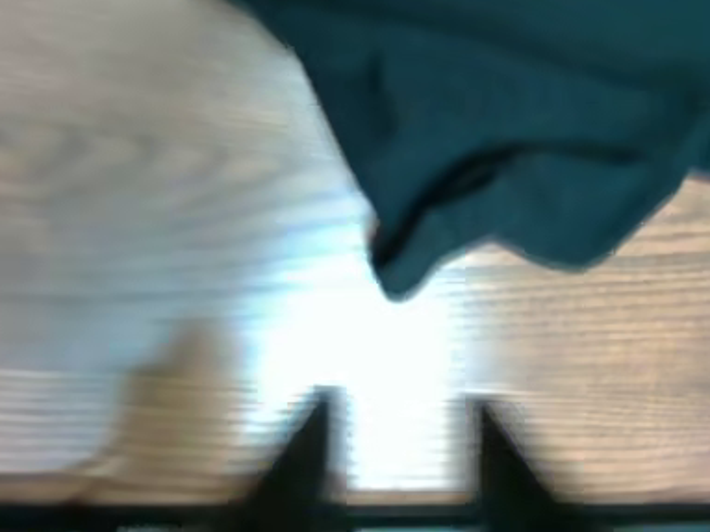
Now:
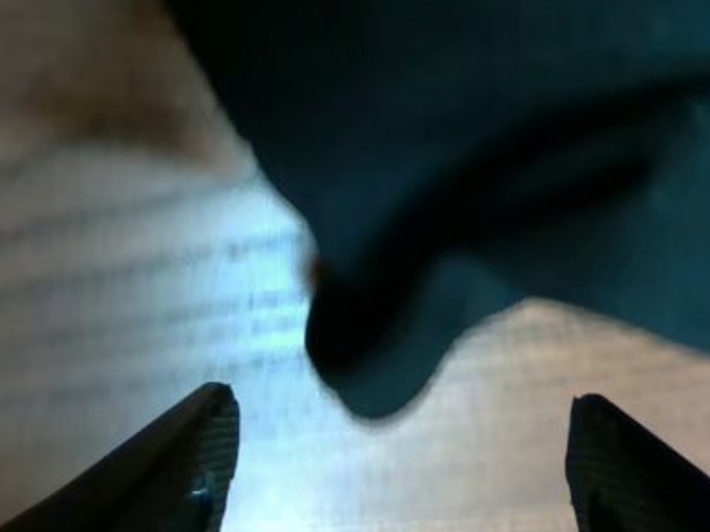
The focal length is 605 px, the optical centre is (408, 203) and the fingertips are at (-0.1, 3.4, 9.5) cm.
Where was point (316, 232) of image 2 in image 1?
[376, 210]
